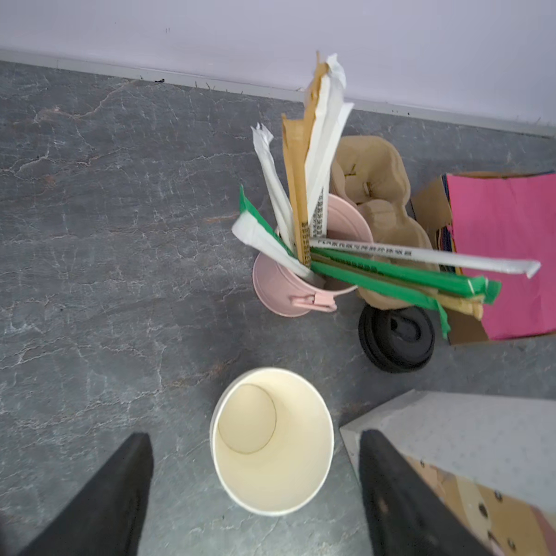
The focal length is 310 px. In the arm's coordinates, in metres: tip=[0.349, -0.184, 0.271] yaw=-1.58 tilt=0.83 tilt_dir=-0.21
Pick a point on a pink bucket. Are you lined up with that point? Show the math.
Pink bucket: pixel (288, 296)
Going straight down, the gripper lands at: (196, 409)
Gap right in the picture ≈ 0.082 m
Gap up in the picture ≈ 0.100 m
Picture right, in the arm's axes = (cos(yaw), sin(yaw)) = (cos(-1.58), sin(-1.58)) = (-0.009, -1.000)
Picture up, in the arm's axes = (-sin(yaw), cos(yaw)) = (1.000, -0.009)
Move = gap right · picture right + gap up · picture up = 0.082 · (-0.009, -1.000) + 0.100 · (1.000, -0.009) = (0.099, -0.083) m
New position = tip + move = (0.349, -0.184) + (0.099, -0.083) = (0.448, -0.267) m
Length of the move = √(0.099² + (-0.083)²) = 0.129 m
Lined up (within 0.02 m)? 0.129 ≥ 0.02, so no
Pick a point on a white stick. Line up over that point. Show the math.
White stick: pixel (397, 251)
Going straight down, the gripper lands at: (196, 409)
Gap right in the picture ≈ 0.159 m
Gap up in the picture ≈ 0.123 m
Picture right, in the arm's axes = (cos(yaw), sin(yaw)) = (cos(-1.58), sin(-1.58)) = (-0.009, -1.000)
Picture up, in the arm's axes = (-sin(yaw), cos(yaw)) = (1.000, -0.009)
Move = gap right · picture right + gap up · picture up = 0.159 · (-0.009, -1.000) + 0.123 · (1.000, -0.009) = (0.122, -0.160) m
New position = tip + move = (0.349, -0.184) + (0.122, -0.160) = (0.471, -0.344) m
Length of the move = √(0.122² + (-0.160)²) = 0.201 m
Lined up before moving (within 0.02 m)? 0.201 ≥ 0.02, so no
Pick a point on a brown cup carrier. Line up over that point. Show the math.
Brown cup carrier: pixel (369, 178)
Going straight down, the gripper lands at: (196, 409)
Gap right in the picture ≈ 0.220 m
Gap up in the picture ≈ 0.276 m
Picture right, in the arm's axes = (cos(yaw), sin(yaw)) = (cos(-1.58), sin(-1.58)) = (-0.009, -1.000)
Picture up, in the arm's axes = (-sin(yaw), cos(yaw)) = (1.000, -0.009)
Move = gap right · picture right + gap up · picture up = 0.220 · (-0.009, -1.000) + 0.276 · (1.000, -0.009) = (0.274, -0.222) m
New position = tip + move = (0.349, -0.184) + (0.274, -0.222) = (0.623, -0.406) m
Length of the move = √(0.274² + (-0.222)²) = 0.353 m
Lined up before moving (within 0.02 m)? 0.353 ≥ 0.02, so no
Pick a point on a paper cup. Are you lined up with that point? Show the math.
Paper cup: pixel (270, 423)
Going straight down, the gripper lands at: (196, 409)
Gap right in the picture ≈ 0.075 m
Gap up in the picture ≈ -0.013 m
Picture right, in the arm's axes = (cos(yaw), sin(yaw)) = (cos(-1.58), sin(-1.58)) = (-0.009, -1.000)
Picture up, in the arm's axes = (-sin(yaw), cos(yaw)) = (1.000, -0.009)
Move = gap right · picture right + gap up · picture up = 0.075 · (-0.009, -1.000) + (-0.013) · (1.000, -0.009) = (-0.014, -0.075) m
New position = tip + move = (0.349, -0.184) + (-0.014, -0.075) = (0.335, -0.259) m
Length of the move = √((-0.014)² + (-0.075)²) = 0.076 m
Lined up (within 0.02 m)? 0.076 ≥ 0.02, so no
